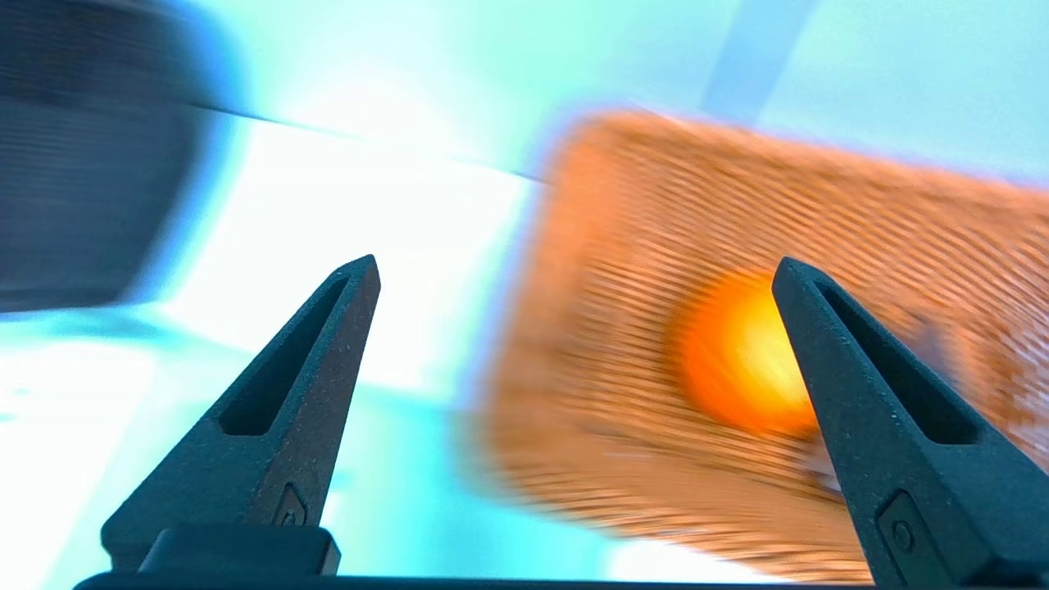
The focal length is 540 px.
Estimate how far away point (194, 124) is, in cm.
39.7
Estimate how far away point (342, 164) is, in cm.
39.1
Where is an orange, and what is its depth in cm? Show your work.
Location: (744, 383)
Opposite edges: (714, 284), (759, 433)
Size in the image = √((759 - 714)² + (433 - 284)²) = 156 px
True size ≈ 7.5 cm
Distance from the camera = focal length · true size / size in the image = 540 · 7.5 / 156 = 26.0 cm
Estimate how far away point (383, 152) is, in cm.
39.3
